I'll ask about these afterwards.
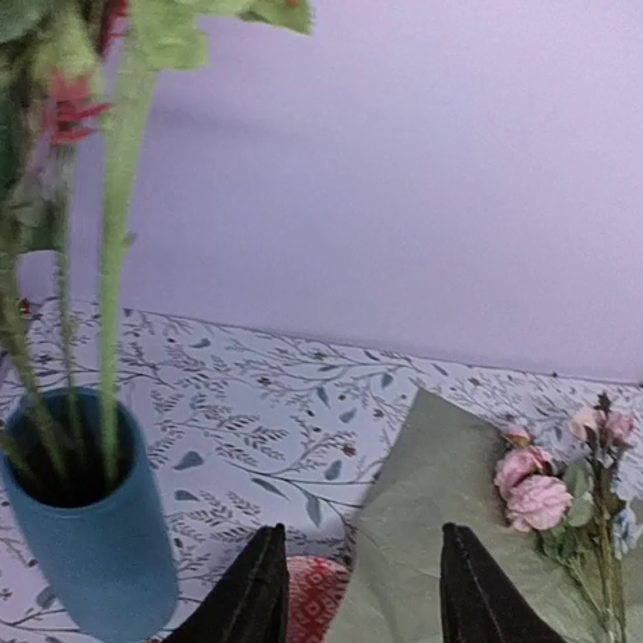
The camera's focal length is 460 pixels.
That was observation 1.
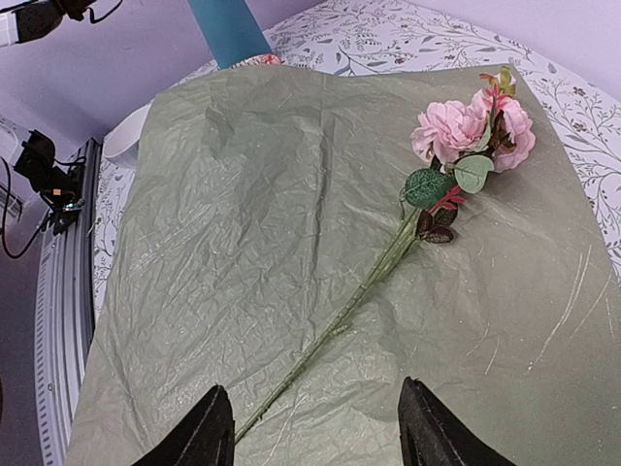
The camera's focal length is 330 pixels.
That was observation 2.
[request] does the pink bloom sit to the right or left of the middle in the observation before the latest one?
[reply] right
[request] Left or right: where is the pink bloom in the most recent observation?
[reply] right
